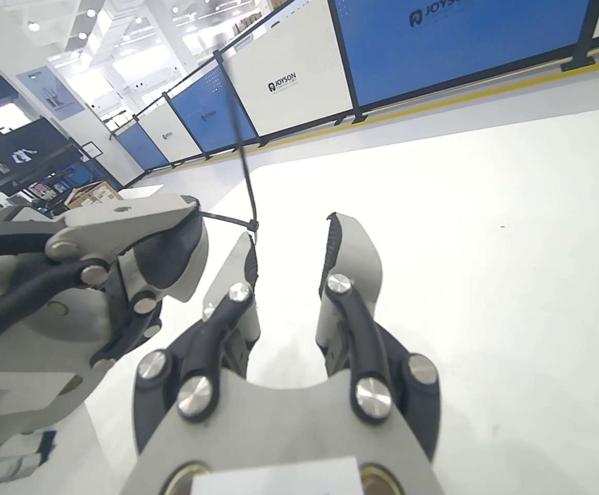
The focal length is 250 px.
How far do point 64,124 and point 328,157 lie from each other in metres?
5.292

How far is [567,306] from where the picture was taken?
0.583 ft

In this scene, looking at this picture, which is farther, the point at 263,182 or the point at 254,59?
the point at 254,59

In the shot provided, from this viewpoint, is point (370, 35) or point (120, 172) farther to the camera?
point (120, 172)

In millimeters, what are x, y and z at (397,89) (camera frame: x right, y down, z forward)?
(810, -1303, 1884)

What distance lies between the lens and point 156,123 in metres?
3.343

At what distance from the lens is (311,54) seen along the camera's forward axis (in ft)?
6.364

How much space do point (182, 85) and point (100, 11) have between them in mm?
3865

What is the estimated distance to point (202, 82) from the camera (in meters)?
2.568

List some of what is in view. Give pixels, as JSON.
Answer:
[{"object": "zip tie", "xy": [242, 153]}]

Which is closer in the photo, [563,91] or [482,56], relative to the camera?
[563,91]

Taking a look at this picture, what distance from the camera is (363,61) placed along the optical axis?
1.832 metres

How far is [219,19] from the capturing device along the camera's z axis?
445.2 cm

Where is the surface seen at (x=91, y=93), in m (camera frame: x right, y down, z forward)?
(-4.194, -3.133, 4.376)

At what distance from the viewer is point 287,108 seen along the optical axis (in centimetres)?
236.9

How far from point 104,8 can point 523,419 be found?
7.283 metres

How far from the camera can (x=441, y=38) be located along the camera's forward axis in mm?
1555

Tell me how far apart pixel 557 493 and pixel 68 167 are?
526.5 cm
